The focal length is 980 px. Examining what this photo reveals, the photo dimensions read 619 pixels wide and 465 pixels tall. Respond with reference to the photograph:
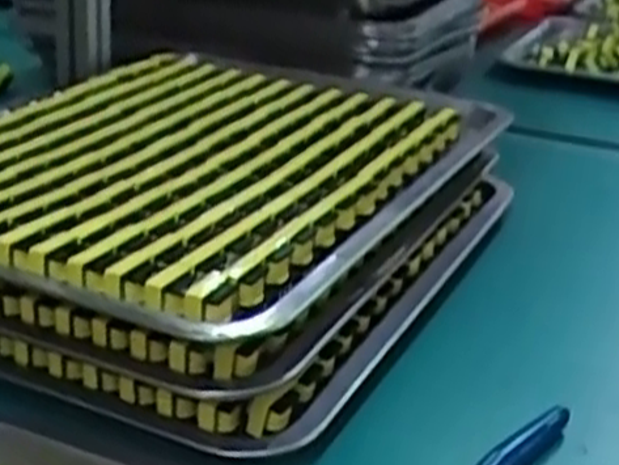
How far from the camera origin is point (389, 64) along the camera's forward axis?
0.781 metres

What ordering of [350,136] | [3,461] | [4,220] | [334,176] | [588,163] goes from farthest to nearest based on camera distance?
1. [588,163]
2. [350,136]
3. [334,176]
4. [4,220]
5. [3,461]

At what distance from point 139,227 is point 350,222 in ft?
0.360

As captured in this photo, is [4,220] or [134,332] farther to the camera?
[4,220]

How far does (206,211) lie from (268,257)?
0.074 meters

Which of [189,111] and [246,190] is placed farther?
[189,111]

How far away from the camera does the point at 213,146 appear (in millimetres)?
587

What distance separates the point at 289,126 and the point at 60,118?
5.66 inches

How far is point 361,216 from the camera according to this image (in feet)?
1.708

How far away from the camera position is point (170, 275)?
16.44 inches

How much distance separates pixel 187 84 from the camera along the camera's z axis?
69.6 centimetres

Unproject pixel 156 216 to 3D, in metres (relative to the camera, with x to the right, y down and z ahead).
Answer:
(-0.076, -0.008, 0.481)

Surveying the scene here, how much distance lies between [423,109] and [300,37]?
20.7 centimetres

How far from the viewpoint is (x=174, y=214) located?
1.593 ft

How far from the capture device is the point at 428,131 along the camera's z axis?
0.609 meters

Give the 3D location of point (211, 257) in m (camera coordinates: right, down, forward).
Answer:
(-0.044, 0.011, 0.435)

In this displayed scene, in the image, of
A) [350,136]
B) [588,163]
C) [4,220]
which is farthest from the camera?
[588,163]

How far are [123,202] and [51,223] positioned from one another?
0.042 m

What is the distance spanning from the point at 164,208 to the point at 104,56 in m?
0.302

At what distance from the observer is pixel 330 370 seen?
46.4cm

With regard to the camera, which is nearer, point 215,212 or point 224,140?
point 215,212

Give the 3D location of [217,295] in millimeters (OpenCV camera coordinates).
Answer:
(-38, 26, 398)

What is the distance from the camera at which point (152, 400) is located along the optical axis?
431 mm
